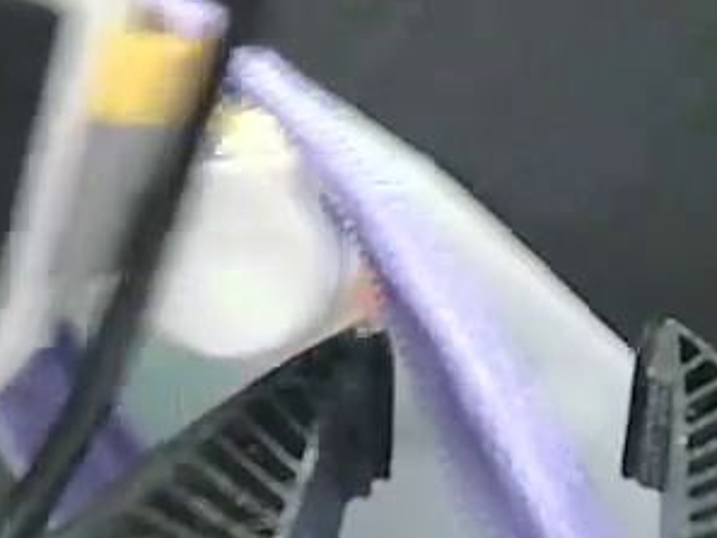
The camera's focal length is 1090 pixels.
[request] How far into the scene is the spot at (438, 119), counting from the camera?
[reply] About 32.9cm.
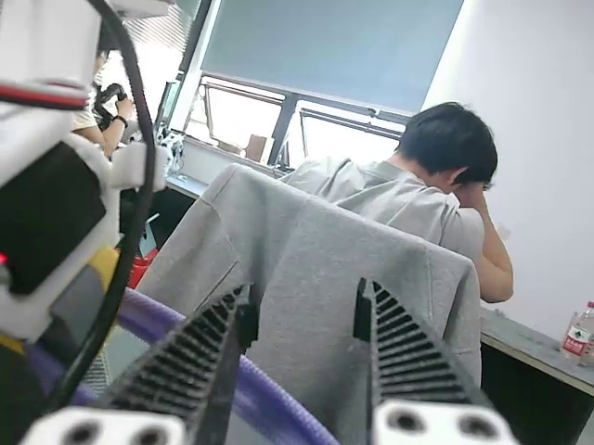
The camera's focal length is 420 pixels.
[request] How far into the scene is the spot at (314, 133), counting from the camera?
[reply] About 246.9cm.
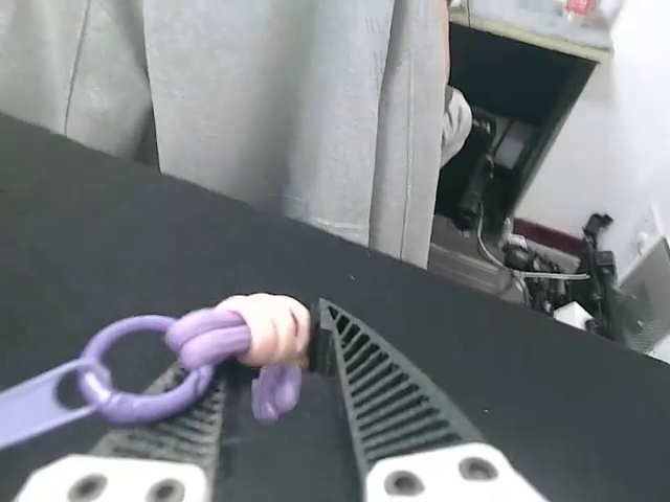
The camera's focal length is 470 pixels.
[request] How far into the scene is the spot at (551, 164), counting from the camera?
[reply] About 137.3cm.
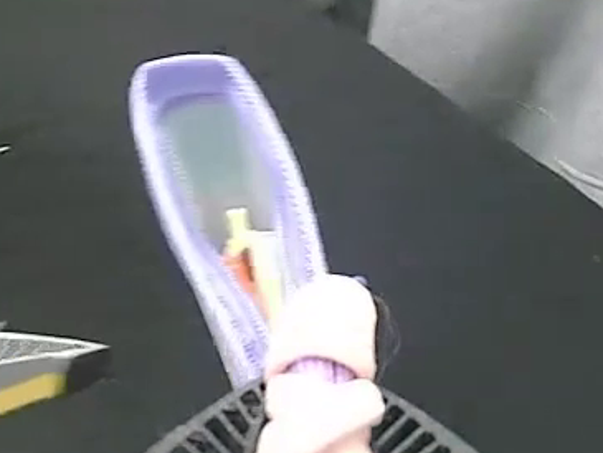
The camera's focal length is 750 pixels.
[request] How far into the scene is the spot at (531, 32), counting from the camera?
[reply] About 63.8cm.
